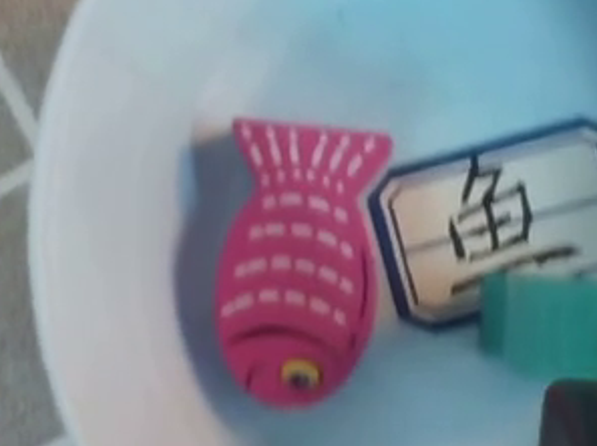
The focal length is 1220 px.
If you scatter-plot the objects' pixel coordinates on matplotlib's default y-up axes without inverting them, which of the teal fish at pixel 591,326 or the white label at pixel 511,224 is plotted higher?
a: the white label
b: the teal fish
b
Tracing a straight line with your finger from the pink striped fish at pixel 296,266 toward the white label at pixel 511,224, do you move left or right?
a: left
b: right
b
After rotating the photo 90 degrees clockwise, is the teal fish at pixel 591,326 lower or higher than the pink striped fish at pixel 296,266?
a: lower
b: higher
a
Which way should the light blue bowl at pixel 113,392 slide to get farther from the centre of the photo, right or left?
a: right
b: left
b
